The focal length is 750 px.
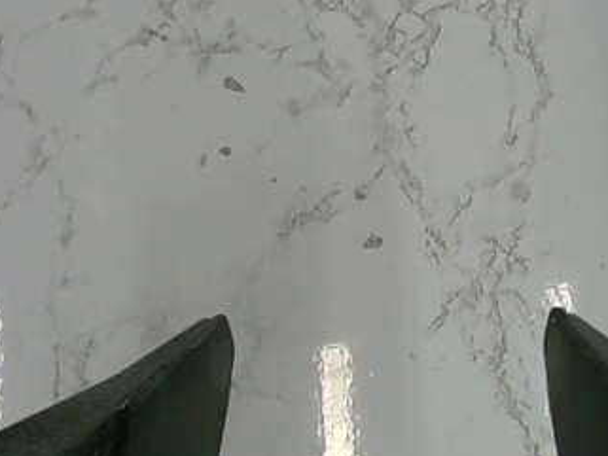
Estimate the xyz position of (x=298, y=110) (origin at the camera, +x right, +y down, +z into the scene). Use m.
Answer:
(-0.002, -0.059, 0.379)

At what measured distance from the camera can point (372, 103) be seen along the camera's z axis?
390 mm

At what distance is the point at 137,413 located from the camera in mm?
97

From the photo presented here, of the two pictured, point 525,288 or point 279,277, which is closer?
point 279,277

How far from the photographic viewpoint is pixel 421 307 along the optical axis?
0.382 metres

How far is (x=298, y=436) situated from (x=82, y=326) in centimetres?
11.1

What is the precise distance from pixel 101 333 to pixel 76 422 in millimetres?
256

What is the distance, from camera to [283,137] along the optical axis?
0.375 m

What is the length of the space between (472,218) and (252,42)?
14.7cm

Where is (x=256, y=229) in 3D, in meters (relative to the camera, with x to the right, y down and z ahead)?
(-0.022, 0.001, 0.365)

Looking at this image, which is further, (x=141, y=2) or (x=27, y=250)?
(x=141, y=2)

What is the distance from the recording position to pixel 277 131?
0.375 metres

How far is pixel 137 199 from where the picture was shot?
0.353 meters

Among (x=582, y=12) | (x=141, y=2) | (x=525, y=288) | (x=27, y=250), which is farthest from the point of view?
(x=582, y=12)

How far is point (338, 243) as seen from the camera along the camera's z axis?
37.5cm

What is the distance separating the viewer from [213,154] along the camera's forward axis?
1.199 ft

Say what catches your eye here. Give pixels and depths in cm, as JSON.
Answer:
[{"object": "table", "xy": [402, 70], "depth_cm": 39.8}]

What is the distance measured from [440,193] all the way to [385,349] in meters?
0.088
